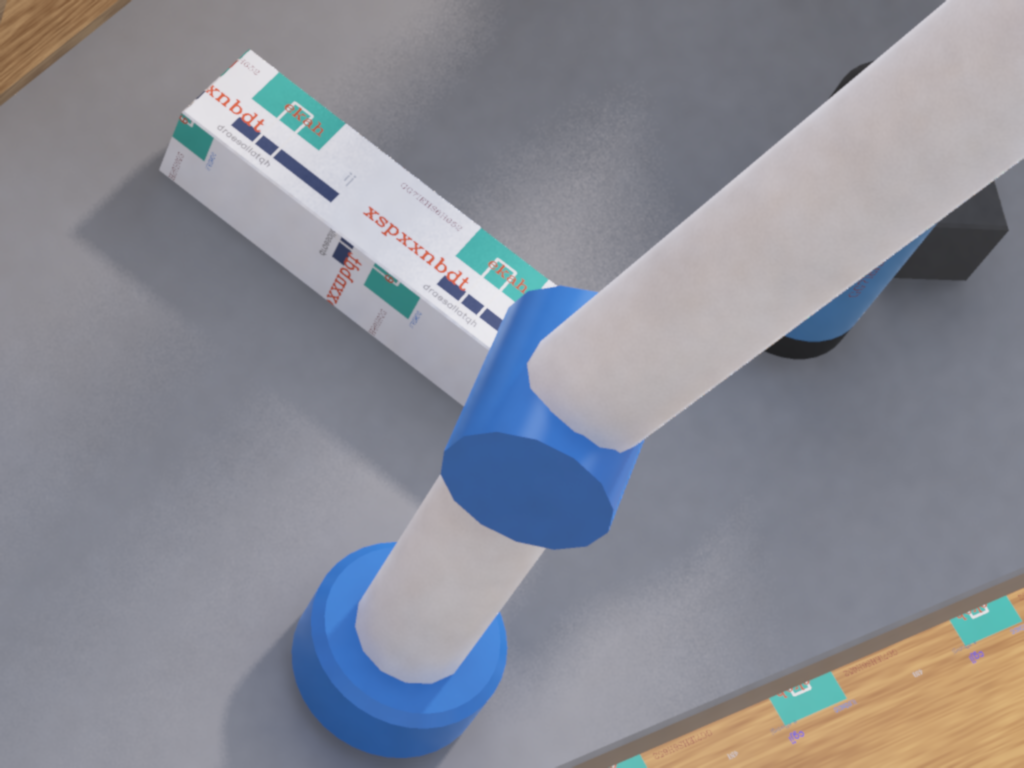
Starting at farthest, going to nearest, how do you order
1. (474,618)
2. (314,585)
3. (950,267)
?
(950,267) → (314,585) → (474,618)

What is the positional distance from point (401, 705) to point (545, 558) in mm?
116

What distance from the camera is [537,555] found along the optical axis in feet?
3.011

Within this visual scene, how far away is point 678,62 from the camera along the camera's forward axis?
1.229 metres

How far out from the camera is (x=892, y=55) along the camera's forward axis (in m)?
0.709

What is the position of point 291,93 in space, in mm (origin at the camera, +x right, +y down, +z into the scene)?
(-87, -115, 1097)

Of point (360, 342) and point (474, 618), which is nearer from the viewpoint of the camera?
point (474, 618)

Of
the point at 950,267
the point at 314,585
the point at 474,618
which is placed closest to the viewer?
the point at 474,618

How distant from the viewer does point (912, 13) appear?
1292 millimetres

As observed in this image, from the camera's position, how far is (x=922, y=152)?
2.301ft

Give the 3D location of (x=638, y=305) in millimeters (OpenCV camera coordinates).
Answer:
(36, -23, 798)

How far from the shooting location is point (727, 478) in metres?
1.123

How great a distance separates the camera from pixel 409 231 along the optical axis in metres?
1.081

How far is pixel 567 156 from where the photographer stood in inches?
46.49

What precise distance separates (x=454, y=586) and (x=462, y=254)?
0.640 ft

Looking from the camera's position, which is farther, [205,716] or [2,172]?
[2,172]

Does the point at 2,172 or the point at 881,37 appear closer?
the point at 2,172

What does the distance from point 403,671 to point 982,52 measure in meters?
0.389

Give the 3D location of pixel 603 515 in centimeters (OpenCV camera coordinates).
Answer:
(2.8, 4.0, 85.2)

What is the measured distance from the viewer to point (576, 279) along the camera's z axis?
114.9 cm

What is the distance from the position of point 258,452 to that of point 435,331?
8.4 centimetres

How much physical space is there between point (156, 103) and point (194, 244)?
0.223 feet

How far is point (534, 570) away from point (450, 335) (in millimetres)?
96
